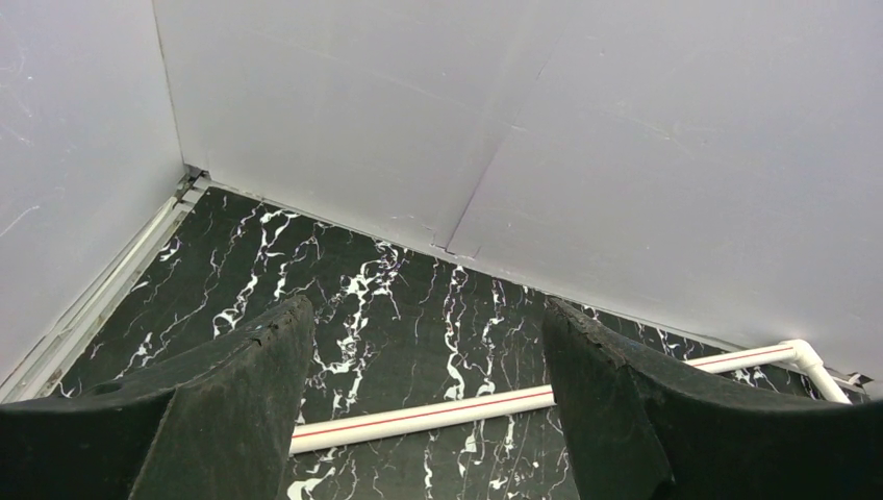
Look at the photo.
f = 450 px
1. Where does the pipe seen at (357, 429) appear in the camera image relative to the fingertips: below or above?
below
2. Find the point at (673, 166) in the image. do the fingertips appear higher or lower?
lower
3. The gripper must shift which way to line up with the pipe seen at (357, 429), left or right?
left
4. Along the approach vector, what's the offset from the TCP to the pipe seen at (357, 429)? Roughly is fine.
0.07m
